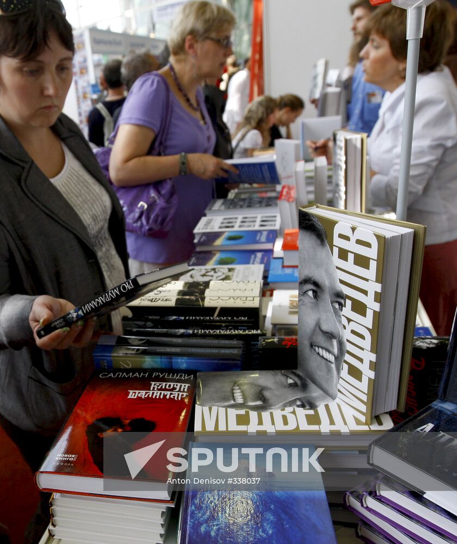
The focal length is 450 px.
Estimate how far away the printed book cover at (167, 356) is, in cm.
82.3
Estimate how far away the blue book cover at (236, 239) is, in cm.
167.8
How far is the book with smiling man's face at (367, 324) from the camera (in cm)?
66.8
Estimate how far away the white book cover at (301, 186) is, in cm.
169.8
